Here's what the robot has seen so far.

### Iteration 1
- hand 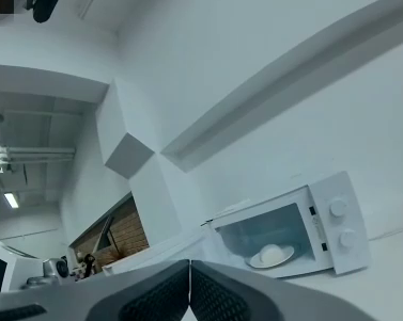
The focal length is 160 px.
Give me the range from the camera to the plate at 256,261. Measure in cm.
46.4


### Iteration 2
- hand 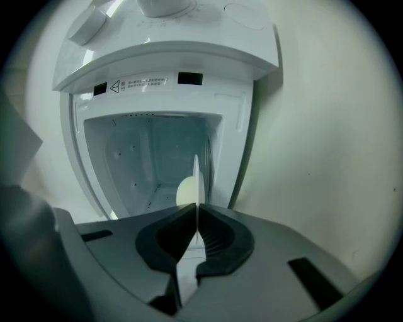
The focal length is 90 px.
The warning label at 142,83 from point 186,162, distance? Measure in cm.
33.4

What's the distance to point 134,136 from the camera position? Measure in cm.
23.3

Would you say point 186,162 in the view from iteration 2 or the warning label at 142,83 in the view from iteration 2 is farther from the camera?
point 186,162 in the view from iteration 2

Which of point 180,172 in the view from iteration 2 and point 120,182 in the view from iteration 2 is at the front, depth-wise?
point 120,182 in the view from iteration 2

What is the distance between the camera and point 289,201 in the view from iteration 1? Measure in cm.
38.8

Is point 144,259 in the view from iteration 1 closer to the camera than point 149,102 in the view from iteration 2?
No

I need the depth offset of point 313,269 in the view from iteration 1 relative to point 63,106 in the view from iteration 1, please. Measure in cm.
-156.6

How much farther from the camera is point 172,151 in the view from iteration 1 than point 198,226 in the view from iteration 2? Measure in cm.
93.0

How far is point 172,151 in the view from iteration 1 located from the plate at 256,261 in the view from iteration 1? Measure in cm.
78.8

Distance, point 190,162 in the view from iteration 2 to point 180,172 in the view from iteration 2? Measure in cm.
6.3

